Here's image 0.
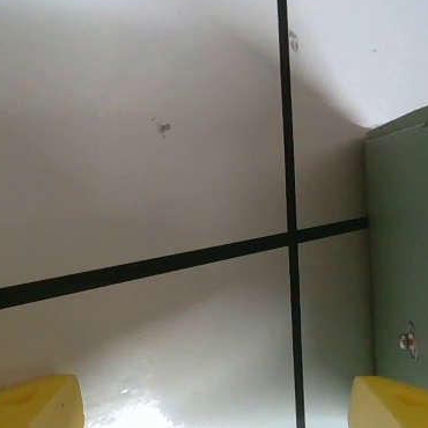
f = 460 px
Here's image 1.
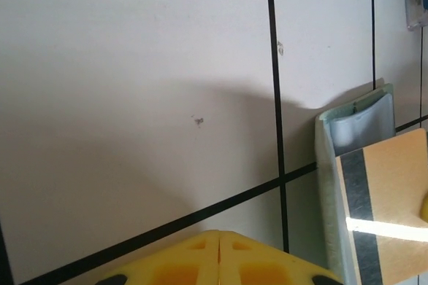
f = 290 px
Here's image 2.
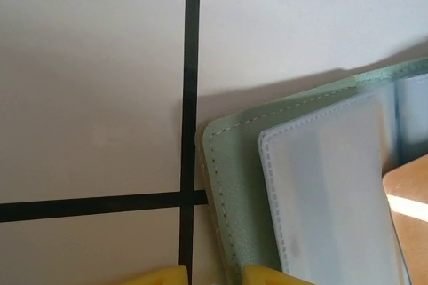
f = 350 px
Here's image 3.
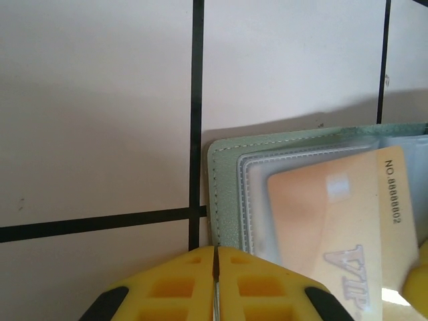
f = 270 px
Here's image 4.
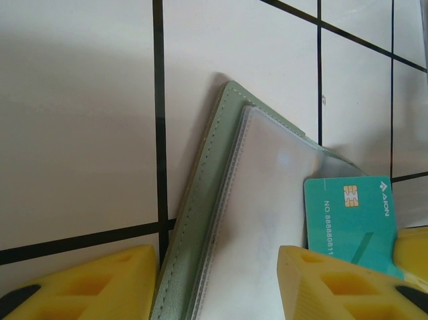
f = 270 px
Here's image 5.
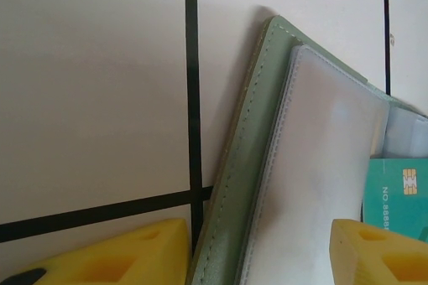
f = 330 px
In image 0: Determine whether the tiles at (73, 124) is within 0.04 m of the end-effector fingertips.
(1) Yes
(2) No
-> 2
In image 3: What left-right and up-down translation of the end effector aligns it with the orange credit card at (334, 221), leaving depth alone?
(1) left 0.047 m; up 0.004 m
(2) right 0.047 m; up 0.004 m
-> 2
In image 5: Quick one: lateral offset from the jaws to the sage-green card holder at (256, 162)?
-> left 0.001 m
